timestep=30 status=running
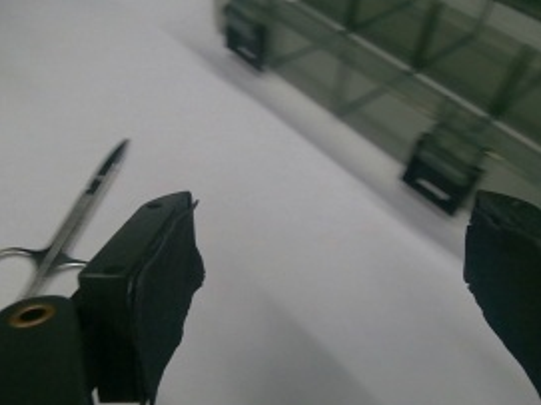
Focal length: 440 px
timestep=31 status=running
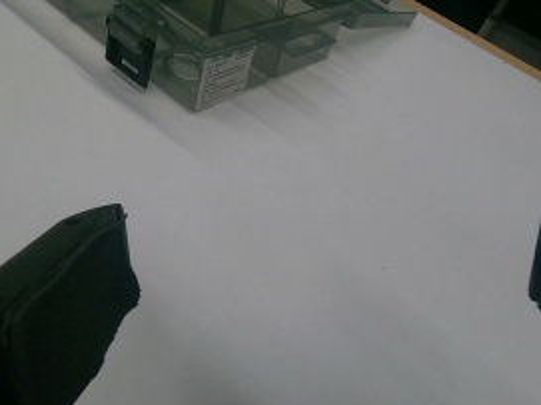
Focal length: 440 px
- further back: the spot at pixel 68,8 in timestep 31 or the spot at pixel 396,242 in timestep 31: The spot at pixel 68,8 in timestep 31
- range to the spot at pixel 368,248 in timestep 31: 7.4 inches
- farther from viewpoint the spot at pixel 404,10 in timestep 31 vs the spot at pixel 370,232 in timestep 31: The spot at pixel 404,10 in timestep 31
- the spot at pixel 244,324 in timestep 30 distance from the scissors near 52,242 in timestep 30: 2.9 inches
